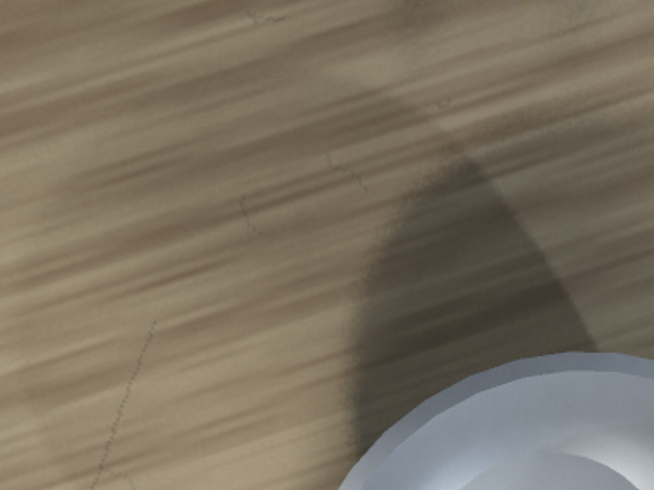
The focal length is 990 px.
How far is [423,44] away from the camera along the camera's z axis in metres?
0.181

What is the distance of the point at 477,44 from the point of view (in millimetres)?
181

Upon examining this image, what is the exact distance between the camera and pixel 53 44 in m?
0.182

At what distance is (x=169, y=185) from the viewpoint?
0.600 ft

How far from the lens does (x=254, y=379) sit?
0.603 feet

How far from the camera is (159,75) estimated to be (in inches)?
7.18

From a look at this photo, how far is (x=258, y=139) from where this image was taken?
182 millimetres
